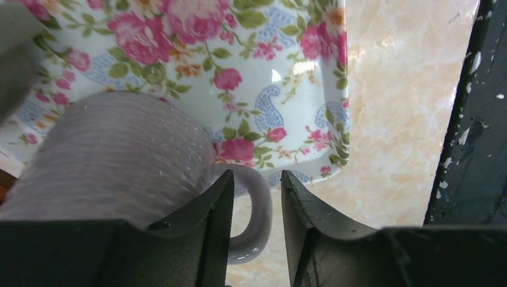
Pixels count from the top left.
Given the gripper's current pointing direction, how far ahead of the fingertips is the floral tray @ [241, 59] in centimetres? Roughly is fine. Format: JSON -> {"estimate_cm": 5}
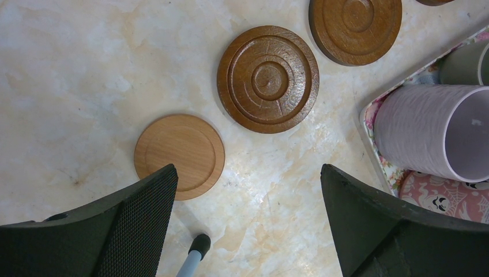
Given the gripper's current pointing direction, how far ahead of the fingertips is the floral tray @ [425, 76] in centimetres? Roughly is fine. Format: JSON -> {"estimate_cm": 18}
